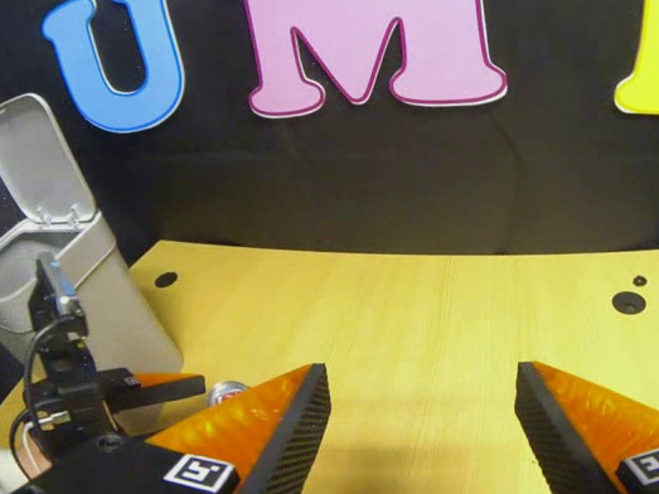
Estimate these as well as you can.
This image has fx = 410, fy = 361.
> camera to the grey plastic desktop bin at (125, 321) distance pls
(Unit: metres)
0.472
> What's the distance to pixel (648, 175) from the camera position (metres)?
0.452
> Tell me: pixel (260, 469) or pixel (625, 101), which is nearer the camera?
pixel (260, 469)
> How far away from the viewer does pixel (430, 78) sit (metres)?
0.458
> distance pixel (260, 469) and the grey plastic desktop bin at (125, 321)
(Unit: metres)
0.460
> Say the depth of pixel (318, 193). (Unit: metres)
0.649
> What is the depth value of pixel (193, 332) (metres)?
0.644
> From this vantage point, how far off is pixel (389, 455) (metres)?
0.406
